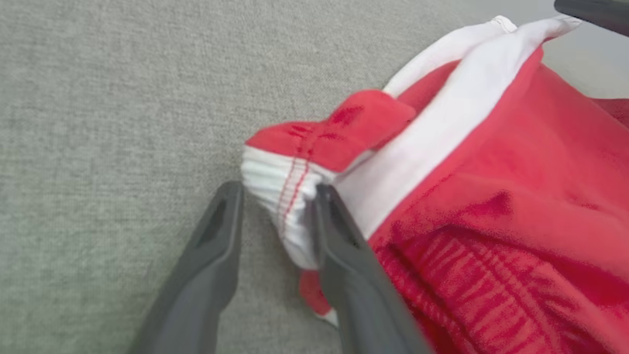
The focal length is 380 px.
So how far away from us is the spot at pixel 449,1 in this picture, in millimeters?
301 mm from the camera.
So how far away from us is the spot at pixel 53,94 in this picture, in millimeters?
104 mm from the camera.
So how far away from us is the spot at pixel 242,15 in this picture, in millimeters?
161 mm from the camera.
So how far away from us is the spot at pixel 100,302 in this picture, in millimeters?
86 mm from the camera.
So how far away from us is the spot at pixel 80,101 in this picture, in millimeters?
107 mm from the camera.
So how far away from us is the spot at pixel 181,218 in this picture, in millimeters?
105 mm from the camera.
